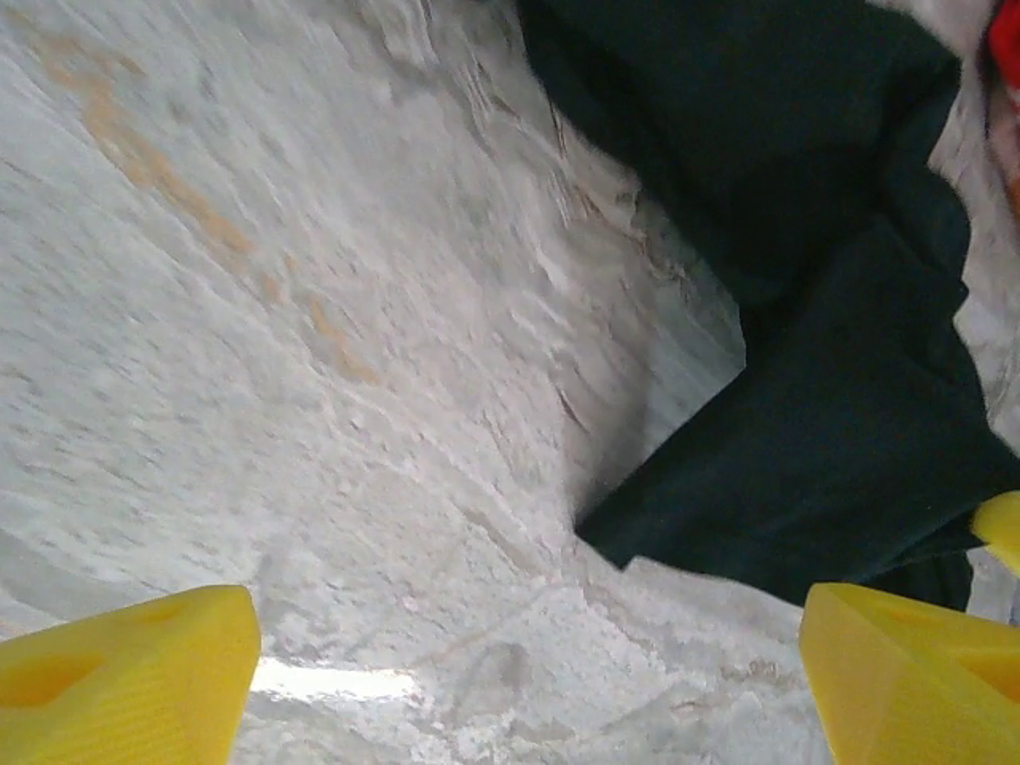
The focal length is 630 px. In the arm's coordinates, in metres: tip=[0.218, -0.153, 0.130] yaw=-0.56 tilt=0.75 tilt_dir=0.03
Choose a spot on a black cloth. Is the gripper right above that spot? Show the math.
Black cloth: pixel (834, 450)
Spot straight below the gripper: (287, 484)
Error right in the picture ≈ 0.172 m
Error up in the picture ≈ 0.003 m
Picture right, in the arm's axes = (cos(yaw), sin(yaw)) = (cos(-0.56), sin(-0.56)) = (0.847, -0.531)
Picture up, in the arm's axes = (-sin(yaw), cos(yaw)) = (0.531, 0.847)
Move = error right × picture right + error up × picture up = 0.172 × (0.847, -0.531) + 0.003 × (0.531, 0.847) = (0.147, -0.089) m
New position = tip + move = (0.218, -0.153) + (0.147, -0.089) = (0.365, -0.242) m
Length of the move = √(0.147² + (-0.089)²) = 0.172 m
Lined up (within 0.02 m)? 0.172 ≥ 0.02, so no
